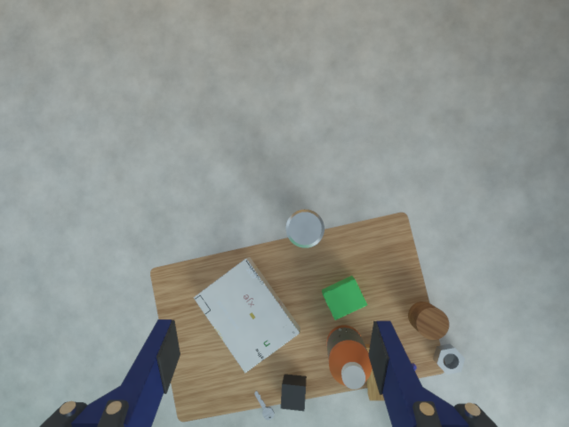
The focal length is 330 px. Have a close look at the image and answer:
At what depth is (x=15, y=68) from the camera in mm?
659

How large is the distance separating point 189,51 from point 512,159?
1.990 ft

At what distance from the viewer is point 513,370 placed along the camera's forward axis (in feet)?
1.785

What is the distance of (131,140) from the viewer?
2.060 ft

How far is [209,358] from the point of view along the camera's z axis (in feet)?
1.934

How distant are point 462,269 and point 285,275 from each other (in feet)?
0.980

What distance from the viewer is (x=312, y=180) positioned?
0.592 meters

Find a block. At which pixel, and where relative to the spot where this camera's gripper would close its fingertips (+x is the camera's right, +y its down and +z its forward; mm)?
(344,297), offset (101, 77, 378)

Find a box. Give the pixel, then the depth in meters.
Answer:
[247,314], 0.556 meters

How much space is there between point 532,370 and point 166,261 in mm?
643

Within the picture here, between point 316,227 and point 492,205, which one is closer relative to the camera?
point 316,227

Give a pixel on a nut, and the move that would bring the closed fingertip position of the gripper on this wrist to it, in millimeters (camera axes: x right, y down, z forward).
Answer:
(456,360), offset (284, 181, 387)

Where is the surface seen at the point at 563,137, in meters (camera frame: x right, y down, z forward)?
(0.467, -0.127, 0.558)

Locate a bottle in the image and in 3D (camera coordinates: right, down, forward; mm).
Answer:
(348, 357), at (88, 198, 459)

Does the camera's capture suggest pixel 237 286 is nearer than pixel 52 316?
Yes

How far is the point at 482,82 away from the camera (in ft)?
1.887

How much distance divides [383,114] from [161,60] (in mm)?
426

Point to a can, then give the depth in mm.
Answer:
[305,228], 453 mm

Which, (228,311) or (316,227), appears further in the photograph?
(228,311)

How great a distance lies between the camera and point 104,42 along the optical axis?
64.4cm

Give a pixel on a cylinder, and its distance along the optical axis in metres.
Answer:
(428, 320), 0.515 metres

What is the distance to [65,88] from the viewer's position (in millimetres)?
646

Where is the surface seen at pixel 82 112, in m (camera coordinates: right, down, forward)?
(-0.389, -0.194, 0.640)
